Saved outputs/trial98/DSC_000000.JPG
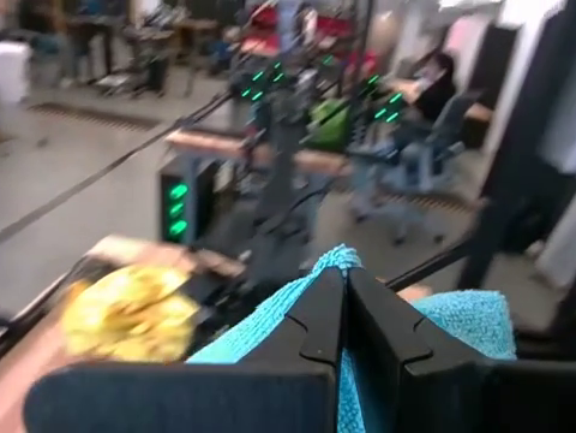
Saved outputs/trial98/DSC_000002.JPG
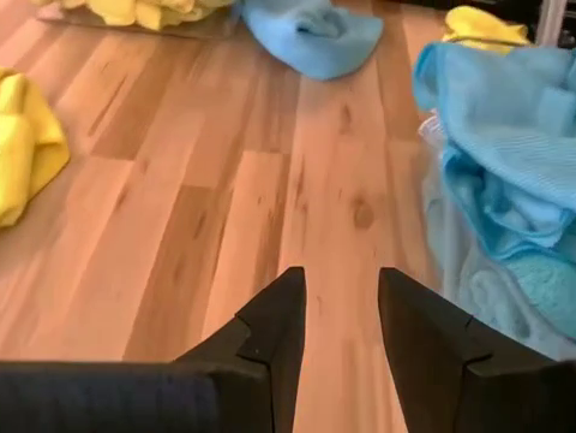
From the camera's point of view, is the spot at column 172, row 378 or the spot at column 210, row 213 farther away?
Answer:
the spot at column 210, row 213
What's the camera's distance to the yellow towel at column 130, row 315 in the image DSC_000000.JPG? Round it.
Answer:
58 cm
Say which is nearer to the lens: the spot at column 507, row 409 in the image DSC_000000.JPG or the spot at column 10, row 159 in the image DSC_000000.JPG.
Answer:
the spot at column 507, row 409 in the image DSC_000000.JPG
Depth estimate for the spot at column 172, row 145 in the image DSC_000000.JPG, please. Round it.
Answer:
176 cm
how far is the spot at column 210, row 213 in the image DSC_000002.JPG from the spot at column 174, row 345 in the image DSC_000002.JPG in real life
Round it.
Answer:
11 cm
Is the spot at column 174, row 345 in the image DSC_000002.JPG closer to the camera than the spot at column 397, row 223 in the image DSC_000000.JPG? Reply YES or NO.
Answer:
YES
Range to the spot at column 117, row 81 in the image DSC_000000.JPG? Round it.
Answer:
529 cm
